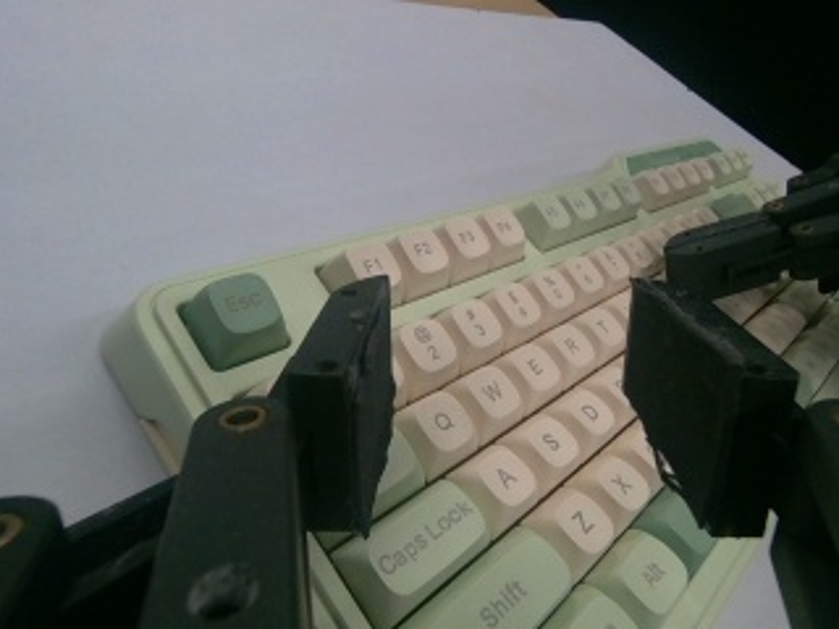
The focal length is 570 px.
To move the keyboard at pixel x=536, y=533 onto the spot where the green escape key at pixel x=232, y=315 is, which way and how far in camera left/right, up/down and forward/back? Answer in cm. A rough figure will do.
7 centimetres left, 5 centimetres up, 0 centimetres back

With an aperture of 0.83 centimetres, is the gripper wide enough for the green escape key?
No

